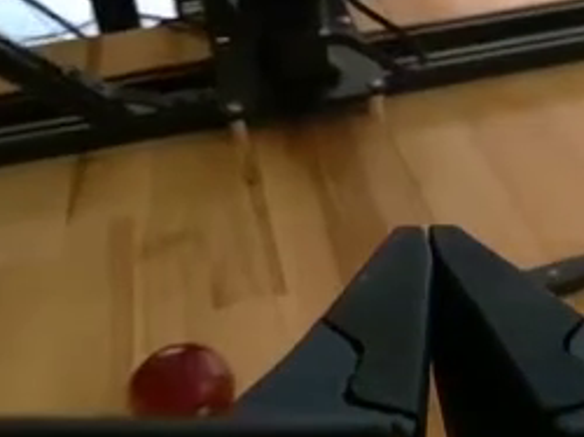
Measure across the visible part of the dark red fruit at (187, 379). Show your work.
Actual size ≈ 4.5 cm
Endpoints: (131, 379), (232, 379)
Size in the image = 232 - 131 = 101 px
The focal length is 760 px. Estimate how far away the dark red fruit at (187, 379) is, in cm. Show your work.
Depth = focal length · actual size / size in the image = 760 · 4.5 / 101 = 33.9 cm
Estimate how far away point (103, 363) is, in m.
0.398
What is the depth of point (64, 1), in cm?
81.3
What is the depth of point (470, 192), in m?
0.497
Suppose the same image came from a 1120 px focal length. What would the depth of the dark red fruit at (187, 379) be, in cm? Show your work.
Depth = focal length · actual size / size in the image = 1120 · 4.5 / 101 = 49.9 cm
